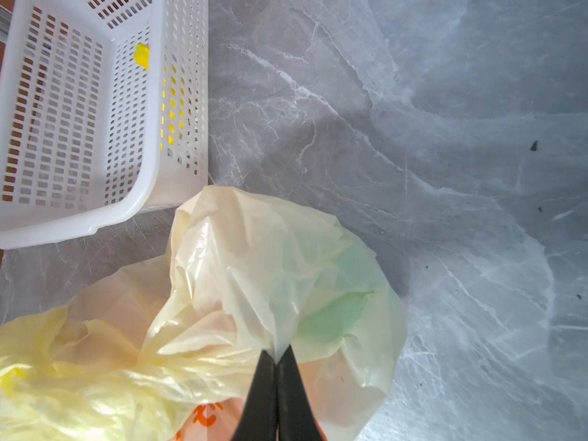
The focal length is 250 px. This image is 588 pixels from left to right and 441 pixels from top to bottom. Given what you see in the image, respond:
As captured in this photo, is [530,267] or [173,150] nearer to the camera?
[530,267]

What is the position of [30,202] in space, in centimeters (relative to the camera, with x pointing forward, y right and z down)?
(27.4, -31.6, -2.0)

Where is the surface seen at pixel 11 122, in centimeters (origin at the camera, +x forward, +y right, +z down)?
(27.2, -34.2, -11.1)

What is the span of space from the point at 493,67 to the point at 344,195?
14.0 cm

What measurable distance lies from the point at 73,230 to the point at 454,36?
343mm

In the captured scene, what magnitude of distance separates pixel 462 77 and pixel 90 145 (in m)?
0.45

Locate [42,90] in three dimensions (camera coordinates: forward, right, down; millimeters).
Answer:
(305, -338, -162)

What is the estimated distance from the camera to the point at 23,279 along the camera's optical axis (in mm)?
385

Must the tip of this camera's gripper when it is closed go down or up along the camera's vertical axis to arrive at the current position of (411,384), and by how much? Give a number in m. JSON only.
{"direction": "down", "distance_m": 0.060}

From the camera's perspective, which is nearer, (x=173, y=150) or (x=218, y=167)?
(x=173, y=150)

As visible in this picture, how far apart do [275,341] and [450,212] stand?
0.544 feet

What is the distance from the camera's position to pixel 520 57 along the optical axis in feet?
0.62

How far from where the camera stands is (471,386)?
0.570 feet

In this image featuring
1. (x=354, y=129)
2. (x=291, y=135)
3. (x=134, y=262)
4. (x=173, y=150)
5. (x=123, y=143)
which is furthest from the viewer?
(x=123, y=143)

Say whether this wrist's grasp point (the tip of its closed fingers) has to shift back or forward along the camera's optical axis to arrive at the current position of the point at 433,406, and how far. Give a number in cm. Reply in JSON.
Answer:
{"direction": "forward", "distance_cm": 8.3}

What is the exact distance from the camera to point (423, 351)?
0.18 meters

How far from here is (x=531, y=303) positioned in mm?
169

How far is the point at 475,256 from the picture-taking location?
183mm

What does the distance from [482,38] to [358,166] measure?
0.419 feet

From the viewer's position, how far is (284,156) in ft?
0.81

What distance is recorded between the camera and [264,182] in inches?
9.85

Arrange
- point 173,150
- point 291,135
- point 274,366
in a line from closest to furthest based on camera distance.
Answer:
point 274,366 < point 173,150 < point 291,135

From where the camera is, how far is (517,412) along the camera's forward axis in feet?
0.54

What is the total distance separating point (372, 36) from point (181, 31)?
0.599 feet

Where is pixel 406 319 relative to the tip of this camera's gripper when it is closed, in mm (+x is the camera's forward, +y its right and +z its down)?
(94, 88, 20)

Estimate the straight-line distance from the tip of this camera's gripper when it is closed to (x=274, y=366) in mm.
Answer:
17

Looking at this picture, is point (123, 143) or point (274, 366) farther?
point (123, 143)
